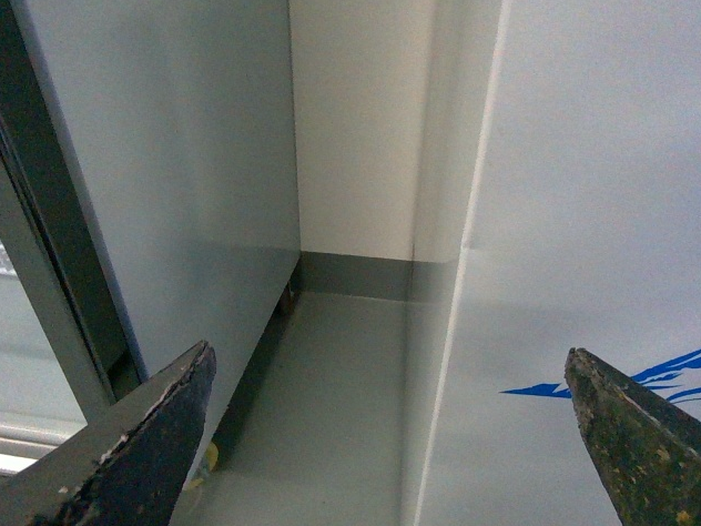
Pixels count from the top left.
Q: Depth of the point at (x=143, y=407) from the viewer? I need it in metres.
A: The camera is 0.074 m from the point at (x=143, y=407).
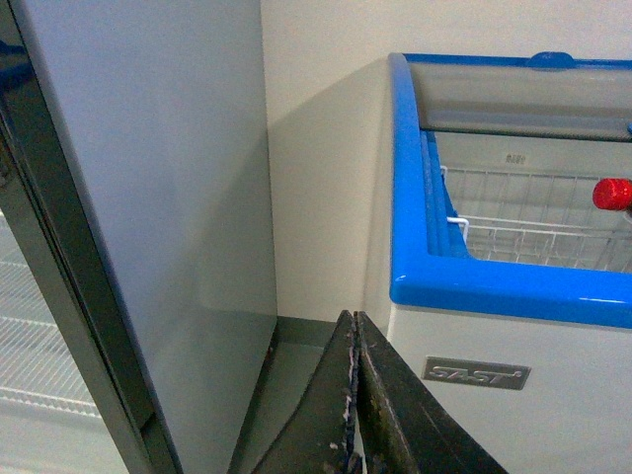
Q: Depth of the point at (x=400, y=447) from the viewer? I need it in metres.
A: The camera is 0.062 m from the point at (x=400, y=447).
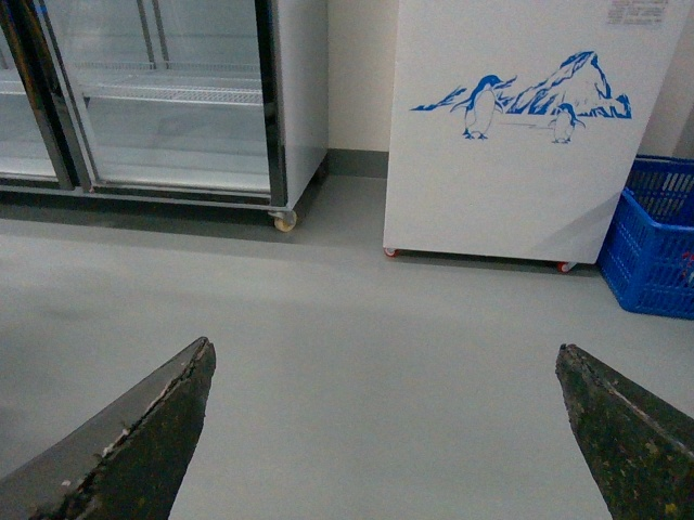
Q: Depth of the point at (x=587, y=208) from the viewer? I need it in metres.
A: The camera is 0.907 m from the point at (x=587, y=208).
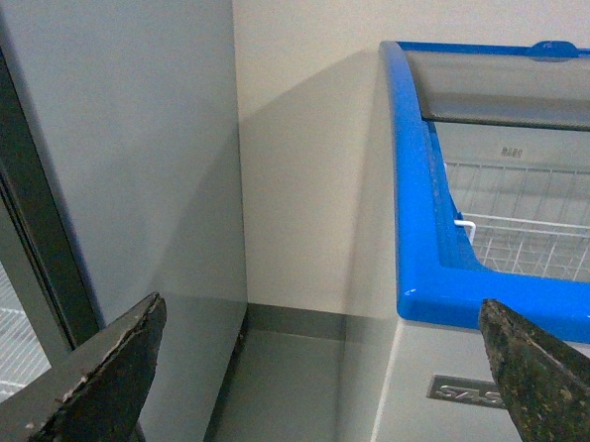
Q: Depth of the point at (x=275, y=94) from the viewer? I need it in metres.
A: The camera is 0.764 m from the point at (x=275, y=94).
